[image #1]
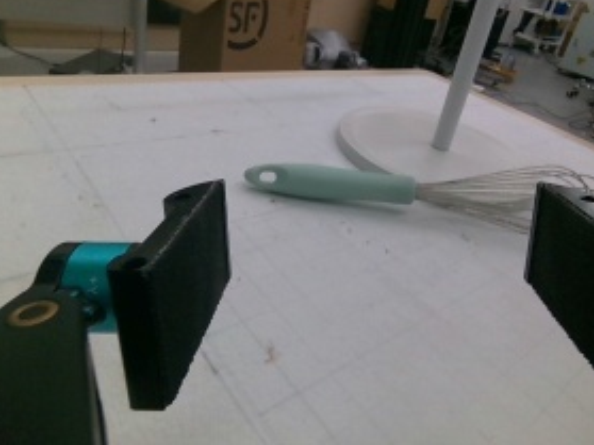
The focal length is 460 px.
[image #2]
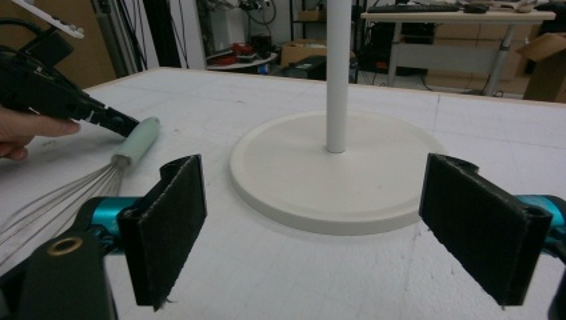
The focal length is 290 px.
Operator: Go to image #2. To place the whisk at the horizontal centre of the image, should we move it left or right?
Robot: right
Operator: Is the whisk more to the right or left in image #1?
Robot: right
